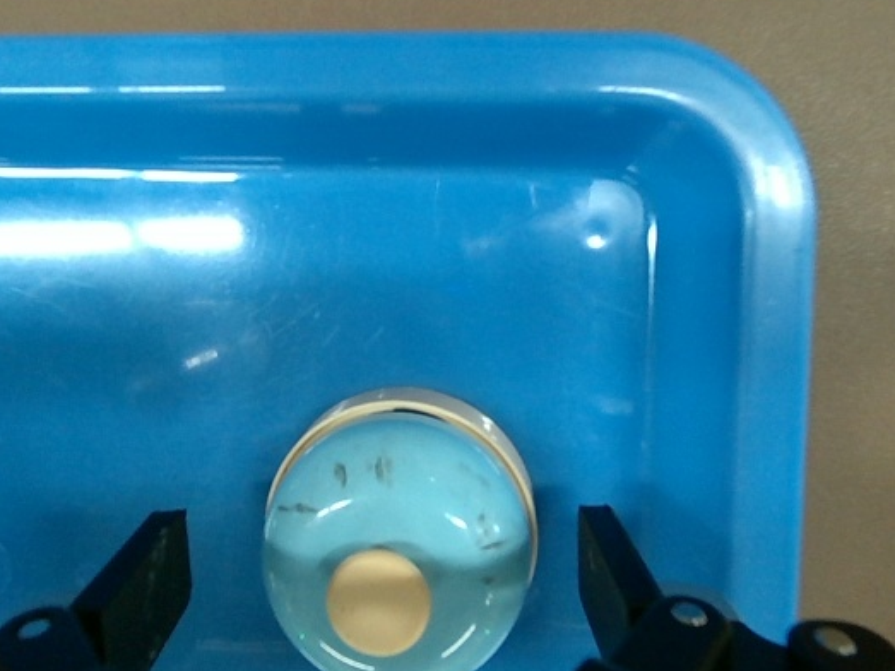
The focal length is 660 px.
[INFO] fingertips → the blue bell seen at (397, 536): 3.9 cm
